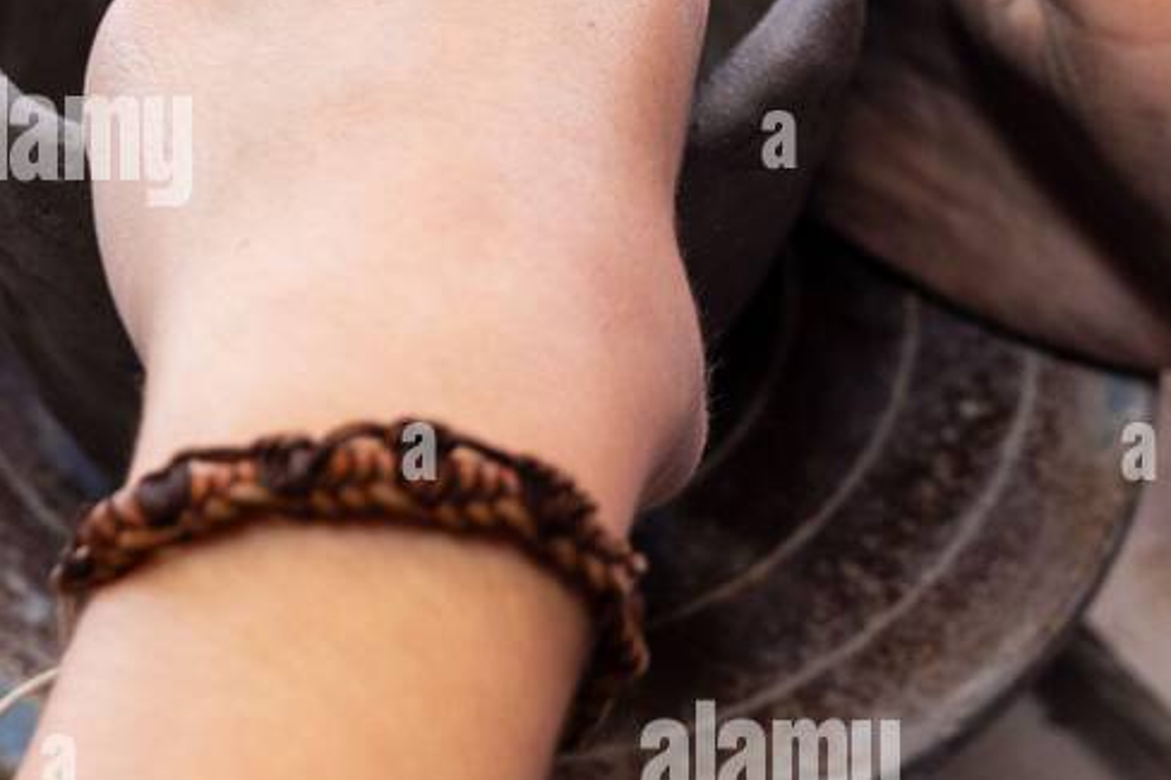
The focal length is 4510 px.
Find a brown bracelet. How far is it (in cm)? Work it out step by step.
Position in the image: (385, 498)
Edge pixels: (85, 510), (641, 560)
Size in pixels = √((641 - 85)² + (560 - 510)²) = 558 px
Actual size ≈ 6.2 cm
Depth = focal length · actual size / size in pixels = 4510 · 6.2 / 558 = 50.1 cm
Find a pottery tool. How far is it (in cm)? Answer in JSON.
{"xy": [757, 577], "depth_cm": 61.6}
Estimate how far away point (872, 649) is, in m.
0.60
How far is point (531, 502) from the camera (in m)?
0.50
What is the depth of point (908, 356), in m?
0.64
